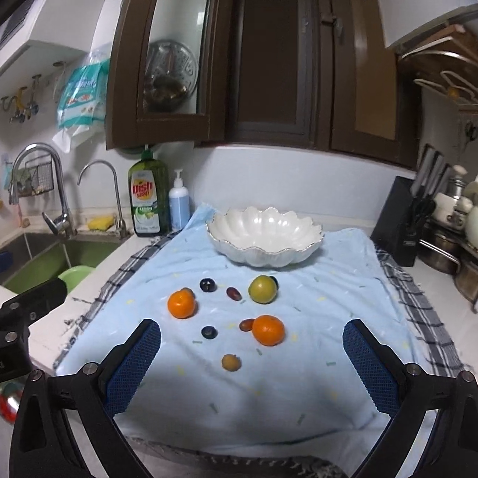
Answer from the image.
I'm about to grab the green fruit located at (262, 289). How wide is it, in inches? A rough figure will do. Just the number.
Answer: 2
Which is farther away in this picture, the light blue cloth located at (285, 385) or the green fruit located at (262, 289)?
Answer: green fruit
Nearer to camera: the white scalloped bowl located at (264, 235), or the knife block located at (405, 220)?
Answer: knife block
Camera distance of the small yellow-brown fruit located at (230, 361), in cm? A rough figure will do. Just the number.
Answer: 26
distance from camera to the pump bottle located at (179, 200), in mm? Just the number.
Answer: 604
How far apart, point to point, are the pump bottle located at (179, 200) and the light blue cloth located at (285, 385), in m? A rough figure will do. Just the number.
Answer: 0.54
